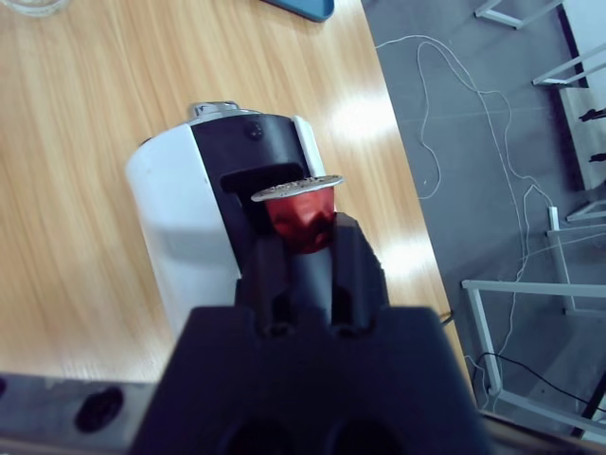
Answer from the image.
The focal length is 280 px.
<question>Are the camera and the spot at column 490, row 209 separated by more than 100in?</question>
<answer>No.</answer>
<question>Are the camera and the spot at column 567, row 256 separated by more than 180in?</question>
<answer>No.</answer>
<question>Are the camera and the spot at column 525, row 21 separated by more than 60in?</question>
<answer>Yes.</answer>
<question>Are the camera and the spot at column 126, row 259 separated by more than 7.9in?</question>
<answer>Yes.</answer>
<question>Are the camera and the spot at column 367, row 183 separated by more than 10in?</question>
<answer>Yes.</answer>
